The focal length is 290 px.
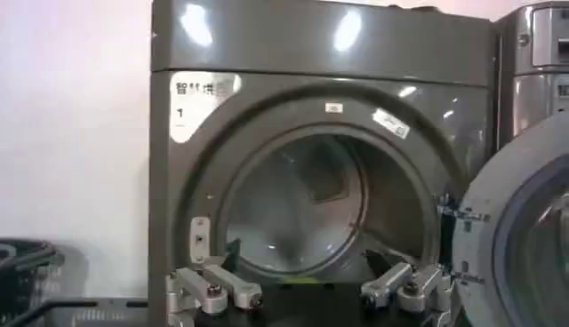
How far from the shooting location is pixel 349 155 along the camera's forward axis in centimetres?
24.3

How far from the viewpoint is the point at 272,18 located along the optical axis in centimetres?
18.5

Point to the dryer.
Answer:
(302, 204)

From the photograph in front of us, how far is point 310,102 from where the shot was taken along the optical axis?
19.5cm

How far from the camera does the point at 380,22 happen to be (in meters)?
0.20

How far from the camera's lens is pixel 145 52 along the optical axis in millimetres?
319

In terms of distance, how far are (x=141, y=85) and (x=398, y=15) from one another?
0.26m

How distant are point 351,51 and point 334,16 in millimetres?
25

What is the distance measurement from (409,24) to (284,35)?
89 millimetres

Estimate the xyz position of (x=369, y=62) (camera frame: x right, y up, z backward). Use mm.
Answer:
(56, 70, -196)

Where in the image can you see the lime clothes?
(300, 279)

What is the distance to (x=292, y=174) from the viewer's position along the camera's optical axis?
0.24 m

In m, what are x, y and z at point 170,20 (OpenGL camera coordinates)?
(-0.069, 0.088, -0.174)

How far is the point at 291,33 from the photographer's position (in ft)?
0.61

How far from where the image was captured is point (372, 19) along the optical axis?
196 millimetres

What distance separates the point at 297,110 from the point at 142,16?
243 millimetres
